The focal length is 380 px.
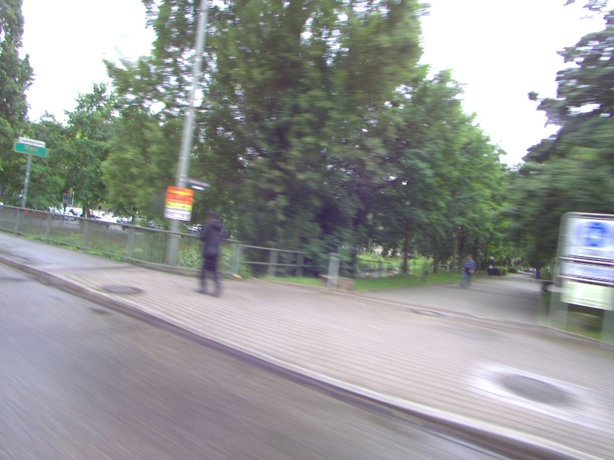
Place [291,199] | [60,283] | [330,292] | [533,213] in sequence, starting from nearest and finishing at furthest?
[60,283] → [330,292] → [533,213] → [291,199]

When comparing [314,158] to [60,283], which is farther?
[314,158]

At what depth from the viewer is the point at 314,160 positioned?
504 inches

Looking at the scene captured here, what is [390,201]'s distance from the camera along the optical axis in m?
22.3

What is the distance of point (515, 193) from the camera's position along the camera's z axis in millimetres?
12034

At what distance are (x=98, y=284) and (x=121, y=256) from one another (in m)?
3.46

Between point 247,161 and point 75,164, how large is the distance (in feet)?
124

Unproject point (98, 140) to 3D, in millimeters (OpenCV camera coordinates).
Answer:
(-24436, -10123, 45103)

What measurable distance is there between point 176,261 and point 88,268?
92.9 inches

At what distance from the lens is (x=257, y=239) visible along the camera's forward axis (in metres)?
12.9

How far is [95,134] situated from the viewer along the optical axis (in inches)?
1562

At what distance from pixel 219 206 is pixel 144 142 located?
13.4ft

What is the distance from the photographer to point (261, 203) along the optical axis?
12.9 meters

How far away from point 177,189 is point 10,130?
2954 centimetres

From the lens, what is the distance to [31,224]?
44.9 ft

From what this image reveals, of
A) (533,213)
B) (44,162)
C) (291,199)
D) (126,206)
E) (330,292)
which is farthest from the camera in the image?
(126,206)

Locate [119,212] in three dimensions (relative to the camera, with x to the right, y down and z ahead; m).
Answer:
(-20.23, -1.85, 41.38)

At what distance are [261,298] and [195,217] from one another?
8.89 m

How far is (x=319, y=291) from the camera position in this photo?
10.1 m

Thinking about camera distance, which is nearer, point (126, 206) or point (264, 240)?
point (264, 240)

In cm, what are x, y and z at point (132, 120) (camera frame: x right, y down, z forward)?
(-611, -368, 1349)

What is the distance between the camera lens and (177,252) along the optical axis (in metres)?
10.7

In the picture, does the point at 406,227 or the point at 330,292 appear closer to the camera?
the point at 330,292
